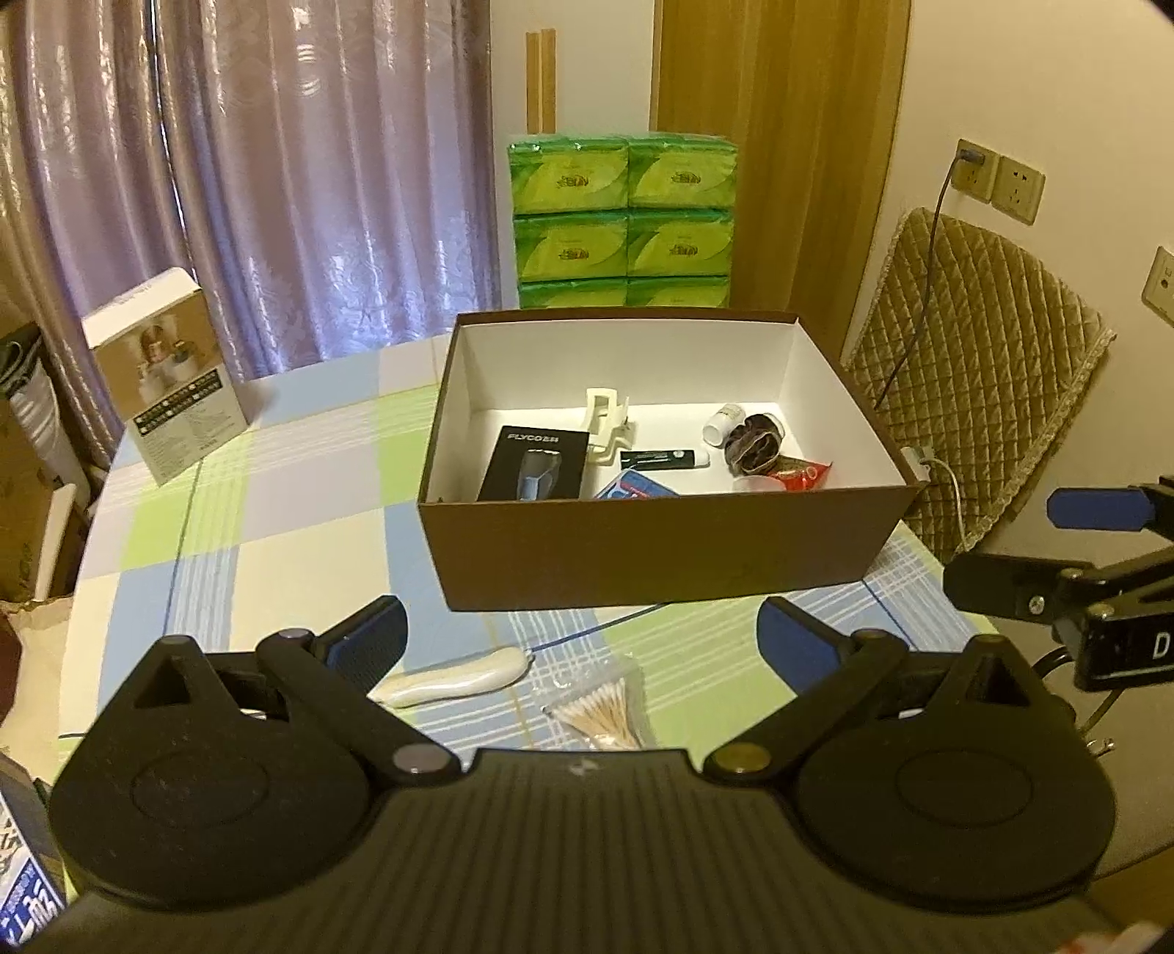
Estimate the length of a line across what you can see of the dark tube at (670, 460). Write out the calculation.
Physical span ≈ 8.6 cm
Edges: (619, 461), (709, 460)
Apparent span = sqrt((709 - 619)^2 + (461 - 460)^2) = 90 px
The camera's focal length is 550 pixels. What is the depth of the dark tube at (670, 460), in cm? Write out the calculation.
Depth = focal length * physical span / apparent span = 550 * 8.6 / 90 = 52.6 cm
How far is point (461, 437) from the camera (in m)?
0.484
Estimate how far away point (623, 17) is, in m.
0.558
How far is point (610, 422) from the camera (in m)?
0.523
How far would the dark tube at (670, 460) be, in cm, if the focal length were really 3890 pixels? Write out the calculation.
Depth = focal length * physical span / apparent span = 3890 * 8.6 / 90 = 371.7 cm
